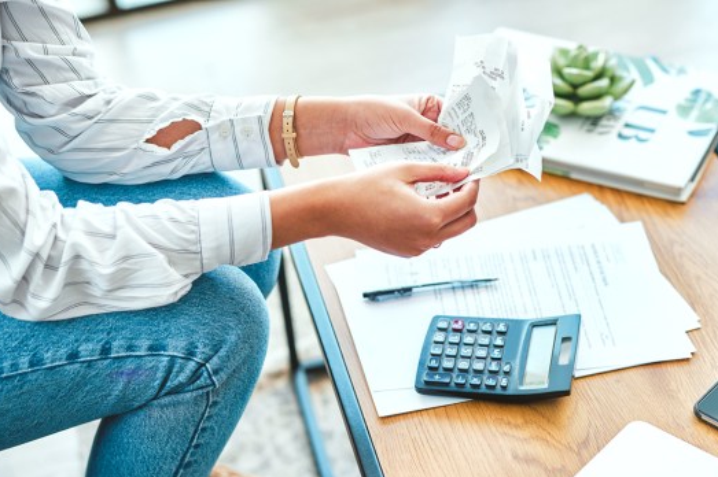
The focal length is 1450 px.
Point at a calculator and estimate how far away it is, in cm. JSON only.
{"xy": [499, 357], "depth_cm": 125.8}
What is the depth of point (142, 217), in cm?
123.6
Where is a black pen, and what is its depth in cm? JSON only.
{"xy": [423, 287], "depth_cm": 134.8}
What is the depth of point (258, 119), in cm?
140.1
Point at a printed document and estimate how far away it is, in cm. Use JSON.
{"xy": [522, 288], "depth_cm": 134.1}
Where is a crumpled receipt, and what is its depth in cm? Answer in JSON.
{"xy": [483, 113], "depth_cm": 129.7}
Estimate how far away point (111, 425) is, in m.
1.286
